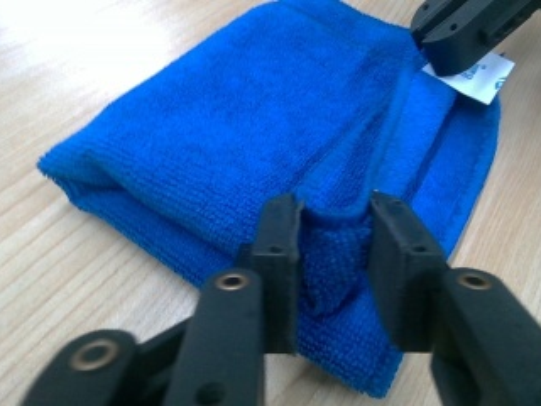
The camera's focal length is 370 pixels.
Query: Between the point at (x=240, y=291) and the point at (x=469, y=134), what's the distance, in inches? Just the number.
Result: 5.7
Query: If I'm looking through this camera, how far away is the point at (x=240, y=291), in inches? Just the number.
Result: 2.6
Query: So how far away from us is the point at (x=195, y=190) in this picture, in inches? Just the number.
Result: 4.6
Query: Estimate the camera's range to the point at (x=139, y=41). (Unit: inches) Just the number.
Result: 8.6
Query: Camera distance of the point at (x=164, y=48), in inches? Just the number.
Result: 8.4
